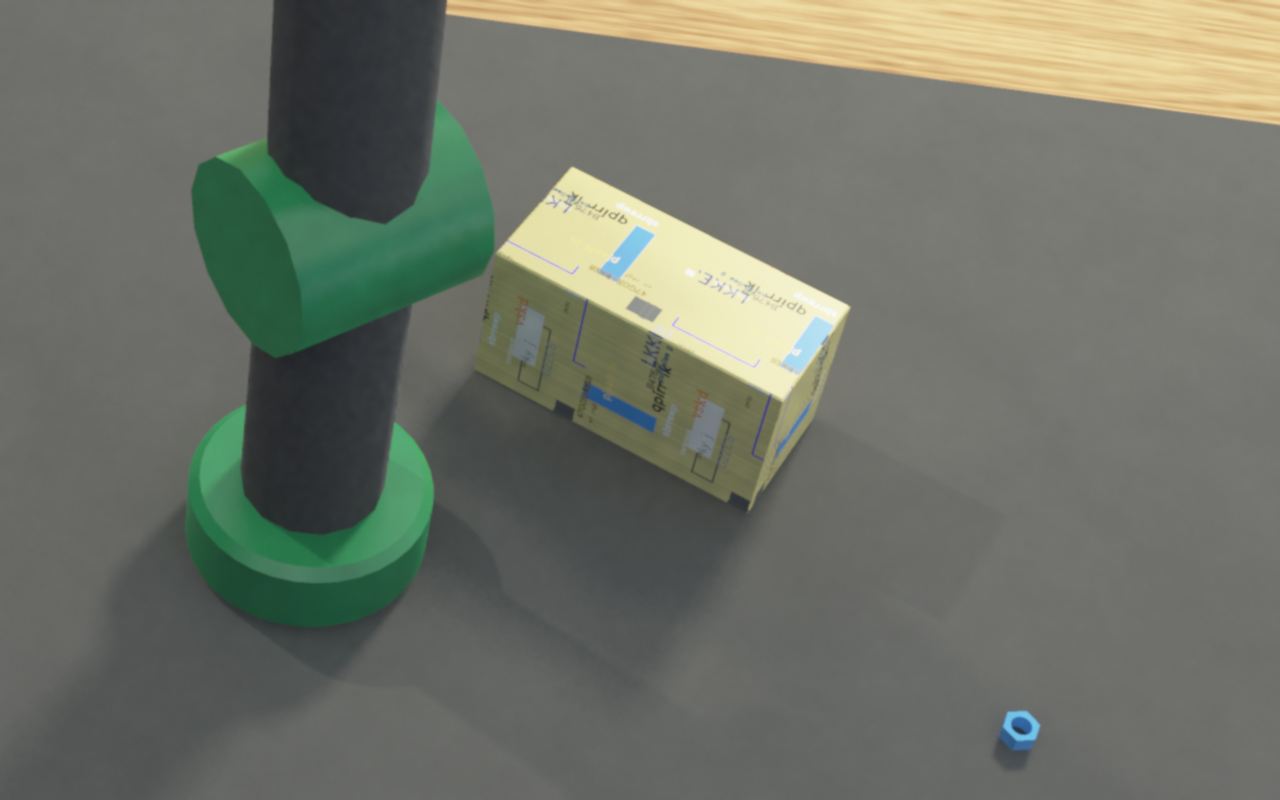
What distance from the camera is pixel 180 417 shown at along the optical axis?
1018 mm

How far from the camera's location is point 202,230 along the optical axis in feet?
2.840

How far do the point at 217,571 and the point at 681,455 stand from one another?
0.634 ft

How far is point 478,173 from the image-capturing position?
85.2 cm

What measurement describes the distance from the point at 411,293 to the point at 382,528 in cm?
12.9

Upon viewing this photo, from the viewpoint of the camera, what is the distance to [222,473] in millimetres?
959

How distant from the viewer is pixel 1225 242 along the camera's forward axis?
3.905 ft

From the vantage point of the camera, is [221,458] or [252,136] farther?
[252,136]

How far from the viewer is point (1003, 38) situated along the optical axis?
2545mm

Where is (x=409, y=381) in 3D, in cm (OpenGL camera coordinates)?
(-9.3, 0.7, -105.1)

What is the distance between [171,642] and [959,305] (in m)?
0.384

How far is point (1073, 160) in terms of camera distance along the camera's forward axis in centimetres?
121.0

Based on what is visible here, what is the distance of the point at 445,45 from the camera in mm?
1189

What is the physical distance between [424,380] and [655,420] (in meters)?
0.099

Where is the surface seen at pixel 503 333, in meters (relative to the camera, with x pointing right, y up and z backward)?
(-0.055, 0.027, -1.037)

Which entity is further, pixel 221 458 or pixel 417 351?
pixel 417 351

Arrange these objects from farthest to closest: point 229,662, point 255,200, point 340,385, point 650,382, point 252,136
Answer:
point 252,136, point 650,382, point 229,662, point 340,385, point 255,200

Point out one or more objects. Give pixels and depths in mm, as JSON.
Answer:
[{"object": "nut", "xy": [1022, 723], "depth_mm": 985}]
